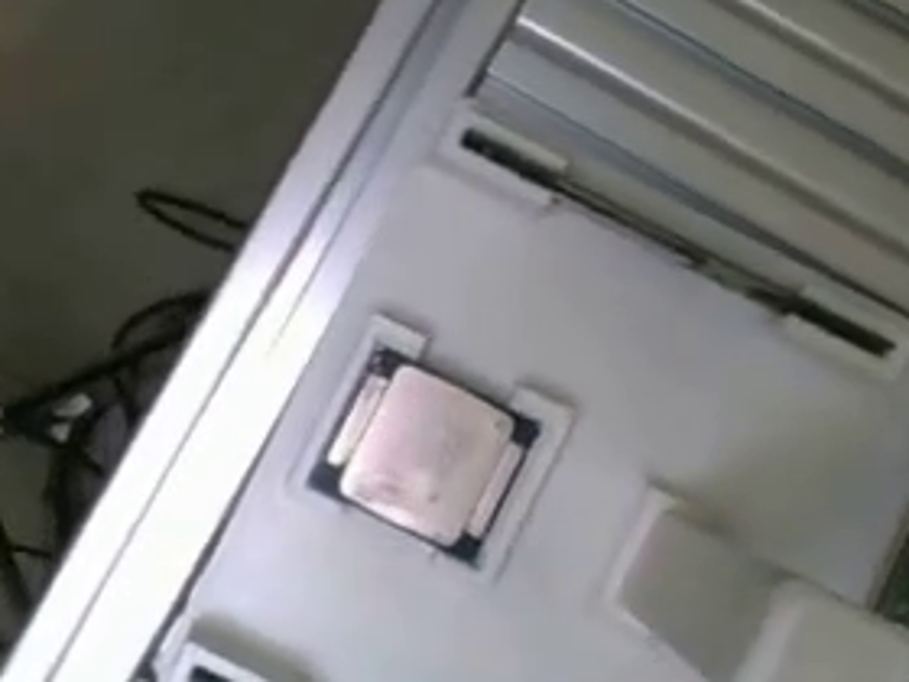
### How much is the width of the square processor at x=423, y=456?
About 2 in across.

